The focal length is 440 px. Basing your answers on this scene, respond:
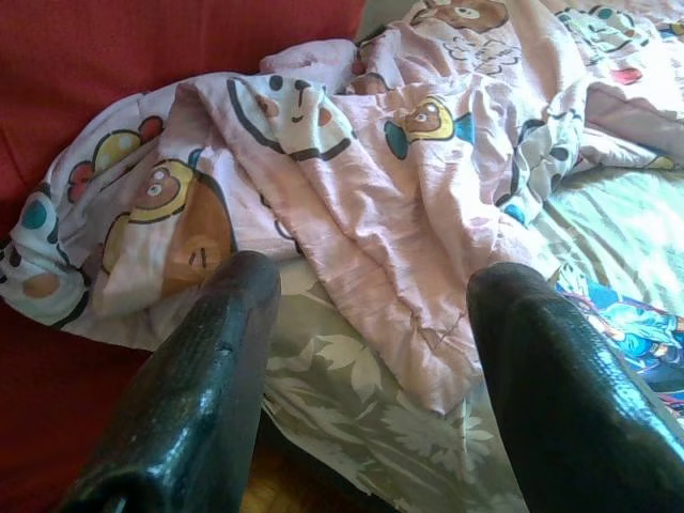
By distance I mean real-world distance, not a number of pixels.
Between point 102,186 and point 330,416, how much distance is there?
326 millimetres

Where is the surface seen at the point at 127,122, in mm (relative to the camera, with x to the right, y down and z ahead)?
(-218, -133, 451)

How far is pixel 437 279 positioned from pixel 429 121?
183 millimetres

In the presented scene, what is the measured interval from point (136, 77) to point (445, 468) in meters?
0.502

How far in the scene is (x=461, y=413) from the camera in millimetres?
366

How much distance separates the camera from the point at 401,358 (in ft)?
1.225

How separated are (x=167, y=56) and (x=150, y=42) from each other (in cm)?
3.4

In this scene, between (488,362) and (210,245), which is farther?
(210,245)

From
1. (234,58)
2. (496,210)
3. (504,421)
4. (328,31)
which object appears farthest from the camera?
(328,31)

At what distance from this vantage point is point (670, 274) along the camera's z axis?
47.4 centimetres

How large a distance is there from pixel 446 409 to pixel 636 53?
32.69 inches

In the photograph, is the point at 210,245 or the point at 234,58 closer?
the point at 210,245

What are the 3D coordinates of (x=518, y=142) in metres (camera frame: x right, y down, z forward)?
(0.211, -0.128, 0.508)

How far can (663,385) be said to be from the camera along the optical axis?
0.370m

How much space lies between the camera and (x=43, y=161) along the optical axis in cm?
41.9

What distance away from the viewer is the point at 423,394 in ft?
1.175

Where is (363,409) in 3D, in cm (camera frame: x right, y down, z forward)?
(2.3, 14.9, 41.0)

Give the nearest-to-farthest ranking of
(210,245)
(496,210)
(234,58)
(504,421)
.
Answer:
(504,421), (210,245), (496,210), (234,58)

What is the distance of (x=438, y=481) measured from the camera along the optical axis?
16.26 inches

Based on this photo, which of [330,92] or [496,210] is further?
[330,92]

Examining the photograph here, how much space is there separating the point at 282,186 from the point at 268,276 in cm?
34.6

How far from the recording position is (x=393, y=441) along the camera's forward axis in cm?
41.4

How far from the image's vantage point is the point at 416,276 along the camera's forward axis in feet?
1.299
